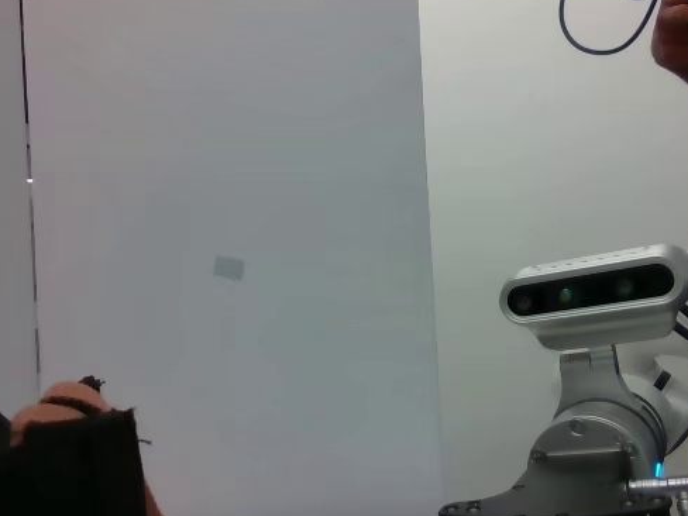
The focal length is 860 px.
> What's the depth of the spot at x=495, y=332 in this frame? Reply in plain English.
I'd say 182.7 centimeters.
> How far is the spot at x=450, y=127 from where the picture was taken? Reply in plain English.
182.2 centimeters from the camera.
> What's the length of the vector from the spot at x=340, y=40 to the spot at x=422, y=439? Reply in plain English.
I get 41.4 centimeters.
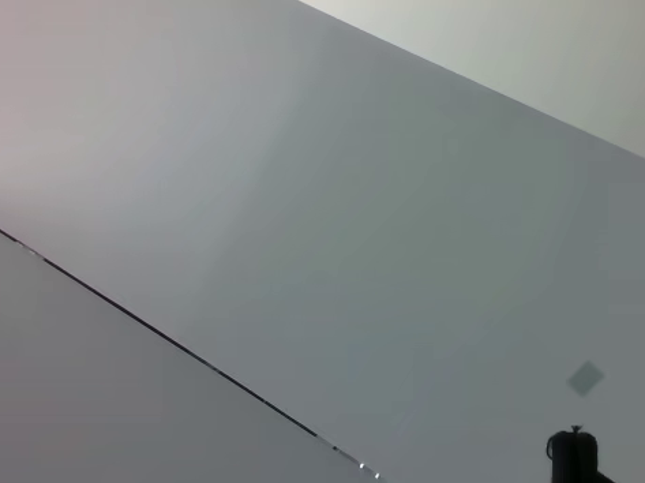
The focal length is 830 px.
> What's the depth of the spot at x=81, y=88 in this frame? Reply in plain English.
I'd say 98.8 centimeters.
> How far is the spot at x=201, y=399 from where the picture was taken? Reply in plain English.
87.8 centimeters from the camera.
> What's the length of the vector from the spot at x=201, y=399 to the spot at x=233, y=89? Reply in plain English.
I get 33.7 centimeters.
